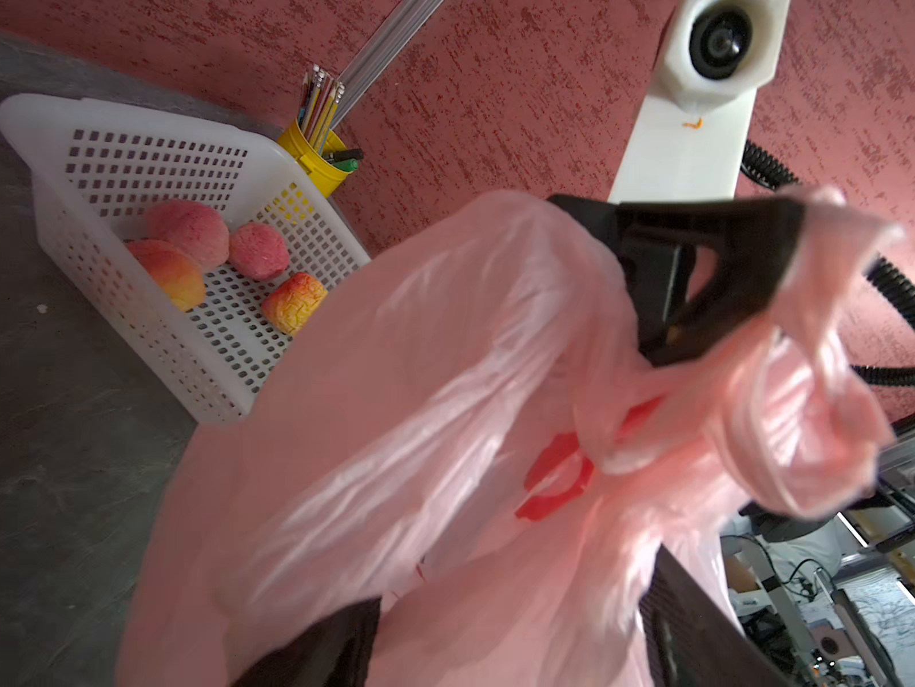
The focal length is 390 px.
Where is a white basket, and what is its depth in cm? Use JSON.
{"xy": [114, 158], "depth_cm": 32.3}
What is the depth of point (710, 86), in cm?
13.1
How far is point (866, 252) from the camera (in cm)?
5.5
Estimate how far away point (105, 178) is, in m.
0.33
